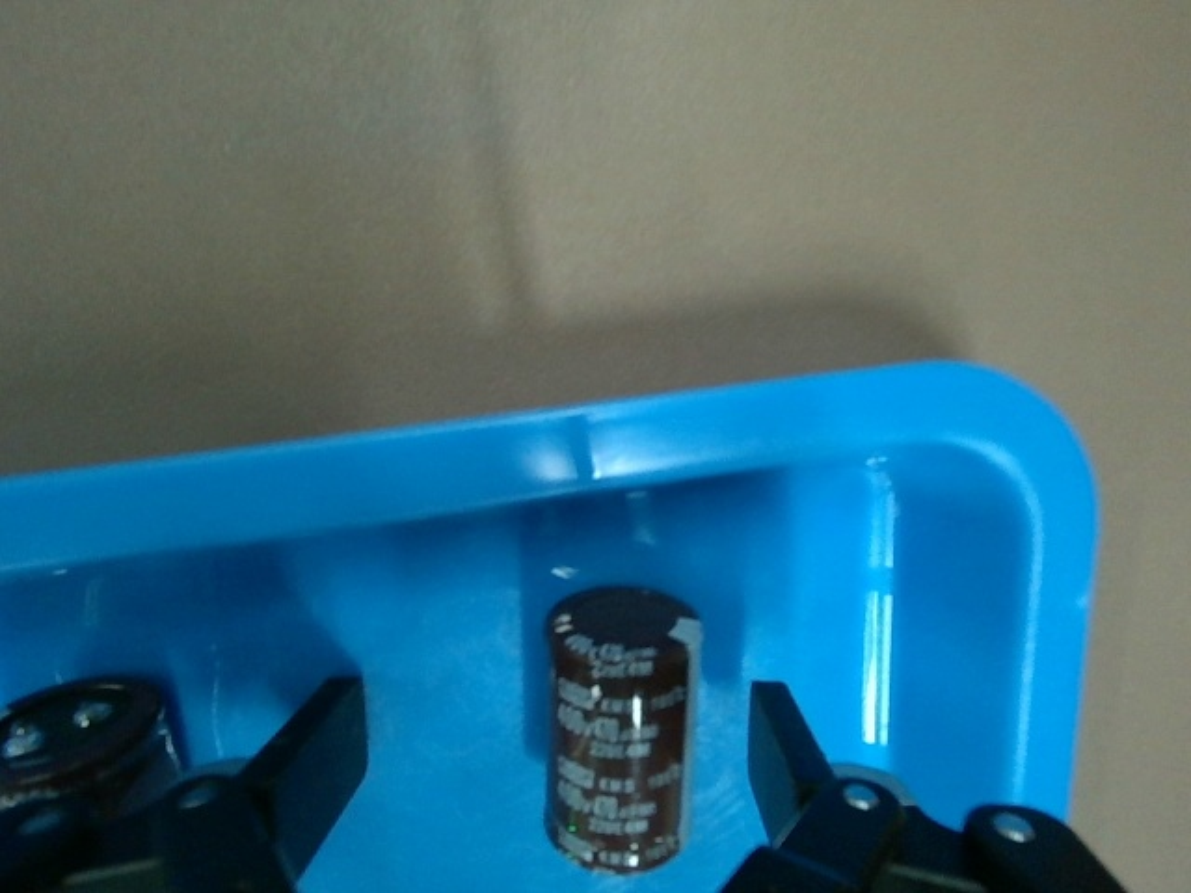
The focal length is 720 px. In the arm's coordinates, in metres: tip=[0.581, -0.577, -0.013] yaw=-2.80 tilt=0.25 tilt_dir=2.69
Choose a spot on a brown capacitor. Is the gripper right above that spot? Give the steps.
Brown capacitor: pixel (618, 724)
Where the gripper would land: (556, 727)
Offset right in the image ≈ 0.008 m
Offset up in the image ≈ 0.024 m
Image right, in the arm's axes = (cos(yaw), sin(yaw)) = (cos(-2.80), sin(-2.80)) = (-0.942, -0.335)
Image up, in the arm's axes = (-sin(yaw), cos(yaw)) = (0.335, -0.942)
Move = offset right × image right + offset up × image up = 0.008 × (-0.942, -0.335) + 0.024 × (0.335, -0.942) = (0.001, -0.025) m
Target = tip + move = (0.581, -0.577) + (0.001, -0.025) = (0.582, -0.602) m
Distance to move = √(0.001² + (-0.025)²) = 0.025 m
Lined up (within 0.02 m)? 0.025 ≥ 0.02, so no
